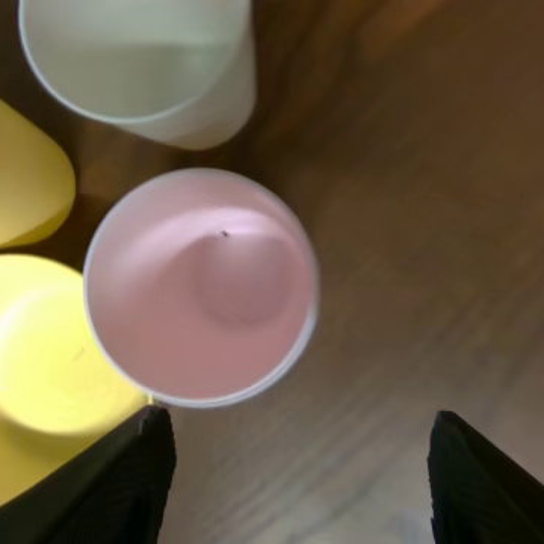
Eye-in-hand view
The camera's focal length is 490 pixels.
If the gripper's shell got scuffed by the pink cup, which side, left or right in the camera's view, would the scuff least likely be on?
[A] left
[B] right
-> [B]
To keep clear of the pink cup, should the operator jog the gripper to the left or right, as seen in the camera image?
[A] left
[B] right
-> [B]
